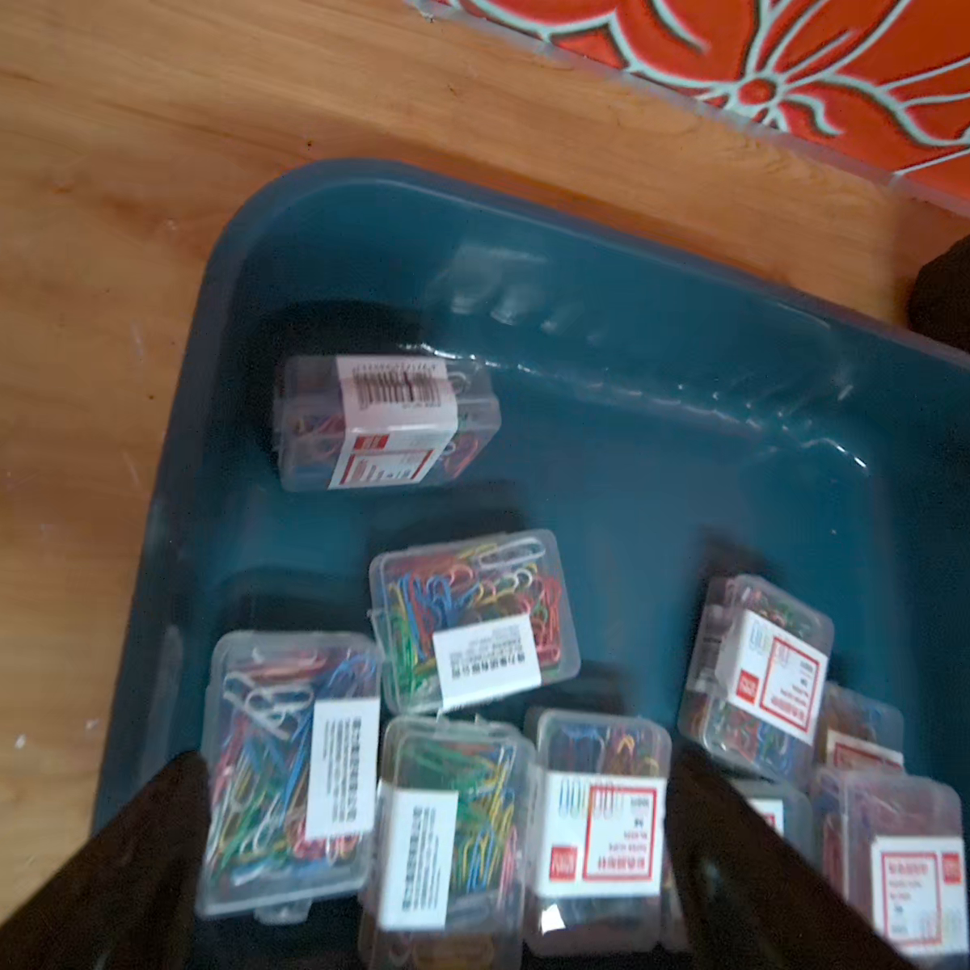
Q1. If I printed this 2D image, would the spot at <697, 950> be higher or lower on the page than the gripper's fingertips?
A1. lower

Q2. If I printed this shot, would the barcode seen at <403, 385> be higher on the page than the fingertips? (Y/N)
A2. Y

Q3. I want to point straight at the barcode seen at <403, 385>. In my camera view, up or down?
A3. up

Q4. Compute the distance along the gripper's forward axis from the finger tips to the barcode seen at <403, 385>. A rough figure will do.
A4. 10 centimeters

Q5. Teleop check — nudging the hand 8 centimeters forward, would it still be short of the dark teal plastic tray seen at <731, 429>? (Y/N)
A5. Y

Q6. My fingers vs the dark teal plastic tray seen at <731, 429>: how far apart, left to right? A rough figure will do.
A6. right 15 centimeters

